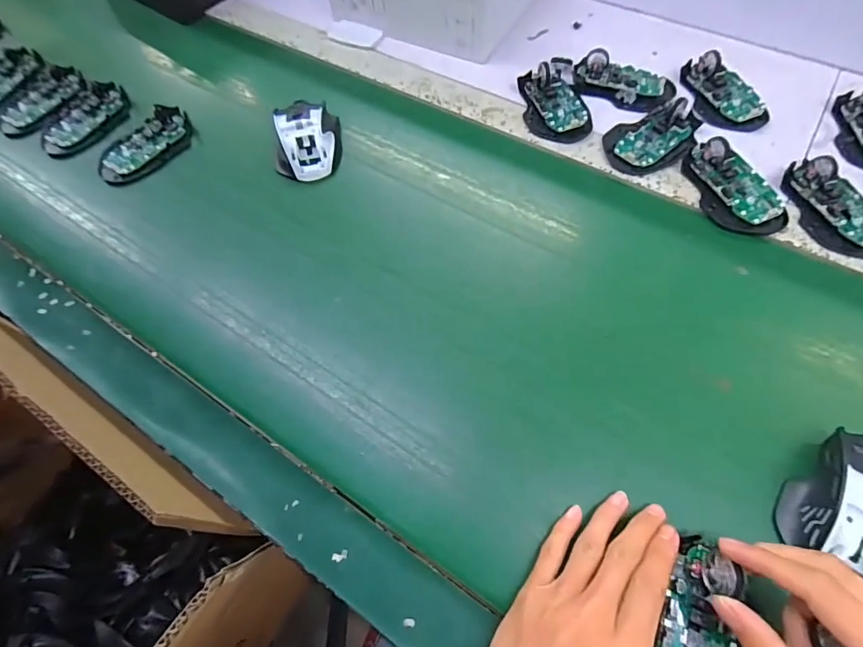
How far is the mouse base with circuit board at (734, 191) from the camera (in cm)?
42.4
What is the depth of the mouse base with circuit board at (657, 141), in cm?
46.3
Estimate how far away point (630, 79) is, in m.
0.489
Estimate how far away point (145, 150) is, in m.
0.487
